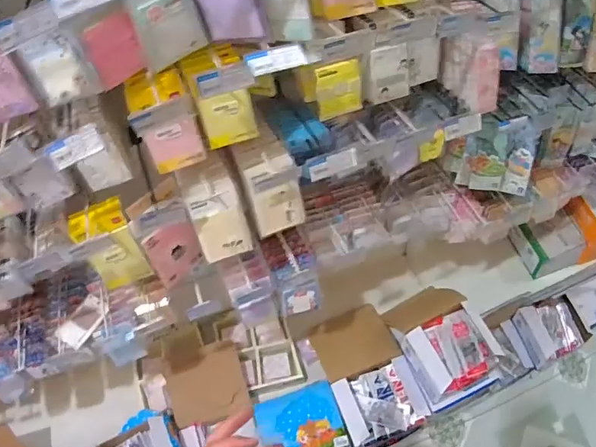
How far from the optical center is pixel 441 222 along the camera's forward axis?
1207 mm

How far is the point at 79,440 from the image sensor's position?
1348 millimetres

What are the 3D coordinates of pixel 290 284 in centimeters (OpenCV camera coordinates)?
(-1.8, 14.0, 108.4)

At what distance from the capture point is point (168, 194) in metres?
0.874

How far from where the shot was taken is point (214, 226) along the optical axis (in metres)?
0.847

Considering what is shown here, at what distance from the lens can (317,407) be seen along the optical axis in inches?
51.21

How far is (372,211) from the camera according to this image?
1197mm

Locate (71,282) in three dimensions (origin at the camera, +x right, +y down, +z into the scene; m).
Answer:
(-0.581, 0.143, 1.103)

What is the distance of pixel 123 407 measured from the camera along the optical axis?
1.460 metres

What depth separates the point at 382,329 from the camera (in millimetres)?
1409

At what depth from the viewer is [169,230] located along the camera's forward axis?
853 millimetres

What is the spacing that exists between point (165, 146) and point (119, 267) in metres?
0.322

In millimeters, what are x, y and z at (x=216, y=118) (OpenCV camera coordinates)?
(-125, -172, 738)
